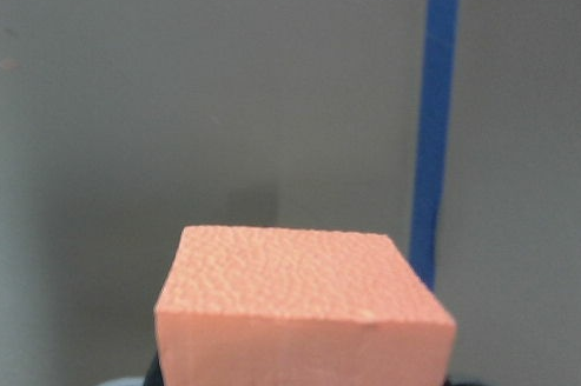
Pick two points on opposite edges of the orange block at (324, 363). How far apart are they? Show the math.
True span ≈ 5.5 cm
Endpoints: (160, 363), (447, 363)
Span in pixels = 447 - 160 = 287 px
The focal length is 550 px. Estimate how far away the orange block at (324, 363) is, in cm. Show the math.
Depth = focal length · true span / span in pixels = 550 · 5.5 / 287 = 10.5 cm
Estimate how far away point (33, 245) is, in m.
0.216
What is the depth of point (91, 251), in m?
0.216
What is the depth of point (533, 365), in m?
0.224
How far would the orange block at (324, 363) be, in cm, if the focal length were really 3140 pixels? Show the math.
Depth = focal length · true span / span in pixels = 3140 · 5.5 / 287 = 60.2 cm
